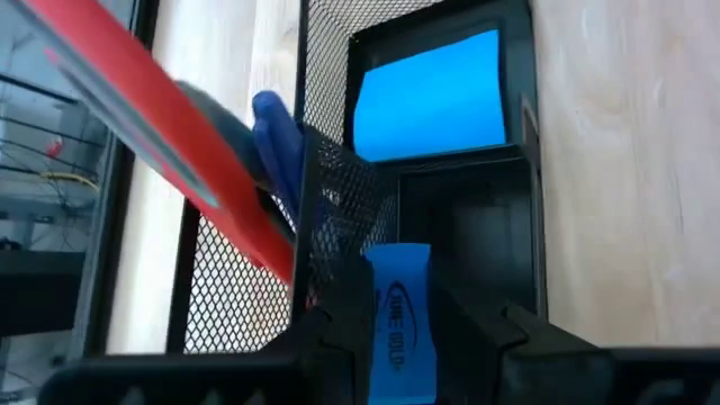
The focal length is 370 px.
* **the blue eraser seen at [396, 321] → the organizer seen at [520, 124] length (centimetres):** 12.5
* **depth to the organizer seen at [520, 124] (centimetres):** 17.4
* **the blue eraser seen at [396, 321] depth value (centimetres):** 9.4
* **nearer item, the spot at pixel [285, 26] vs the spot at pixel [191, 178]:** spot at pixel [191, 178]
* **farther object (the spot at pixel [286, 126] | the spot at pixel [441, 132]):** spot at pixel [441, 132]
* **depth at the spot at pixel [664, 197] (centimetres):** 14.3
